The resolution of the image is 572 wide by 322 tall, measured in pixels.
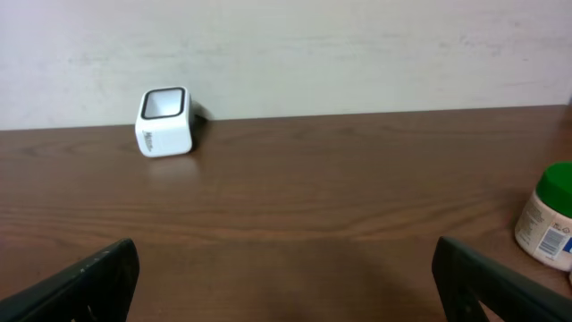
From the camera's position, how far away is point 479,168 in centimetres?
41.0

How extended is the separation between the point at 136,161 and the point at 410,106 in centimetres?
54.0

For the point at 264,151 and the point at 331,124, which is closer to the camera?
the point at 264,151

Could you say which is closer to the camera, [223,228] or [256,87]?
[223,228]

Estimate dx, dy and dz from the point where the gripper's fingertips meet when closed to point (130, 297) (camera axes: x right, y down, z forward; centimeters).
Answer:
(-4.7, 0.8, -0.6)

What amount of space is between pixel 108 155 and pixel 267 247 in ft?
1.238

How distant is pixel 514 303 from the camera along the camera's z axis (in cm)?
6.3

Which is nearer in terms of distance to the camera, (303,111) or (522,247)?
(522,247)

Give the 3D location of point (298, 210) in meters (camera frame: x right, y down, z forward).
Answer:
(0.018, 0.063, 0.361)

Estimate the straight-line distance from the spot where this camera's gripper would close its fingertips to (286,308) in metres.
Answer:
0.184

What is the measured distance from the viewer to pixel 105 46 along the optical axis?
1.830ft

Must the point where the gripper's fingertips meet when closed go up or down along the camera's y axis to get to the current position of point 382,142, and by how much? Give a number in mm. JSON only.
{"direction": "up", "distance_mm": 64}

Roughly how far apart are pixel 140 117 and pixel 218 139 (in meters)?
0.136

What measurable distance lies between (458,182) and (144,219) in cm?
41.4

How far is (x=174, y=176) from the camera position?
44.4 centimetres

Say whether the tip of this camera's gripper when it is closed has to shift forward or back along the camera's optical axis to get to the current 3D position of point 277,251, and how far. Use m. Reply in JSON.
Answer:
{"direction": "forward", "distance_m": 0.212}

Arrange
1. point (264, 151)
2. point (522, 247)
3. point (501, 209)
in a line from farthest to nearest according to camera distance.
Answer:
1. point (264, 151)
2. point (501, 209)
3. point (522, 247)

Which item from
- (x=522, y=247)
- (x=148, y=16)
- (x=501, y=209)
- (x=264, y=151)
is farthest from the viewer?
(x=148, y=16)

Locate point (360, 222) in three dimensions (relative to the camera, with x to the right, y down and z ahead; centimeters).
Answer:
(8.9, 7.2, 33.5)

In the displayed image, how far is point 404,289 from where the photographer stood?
0.260m

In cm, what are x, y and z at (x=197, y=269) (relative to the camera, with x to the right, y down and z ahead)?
(-8.7, 11.2, 29.4)

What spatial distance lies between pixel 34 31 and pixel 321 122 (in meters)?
0.577

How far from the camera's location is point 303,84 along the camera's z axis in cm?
58.4

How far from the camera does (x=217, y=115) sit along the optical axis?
62.3 centimetres

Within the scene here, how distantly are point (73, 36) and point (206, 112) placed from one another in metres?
0.282

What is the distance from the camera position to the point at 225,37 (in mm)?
543

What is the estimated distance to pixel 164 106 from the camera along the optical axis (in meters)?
0.505
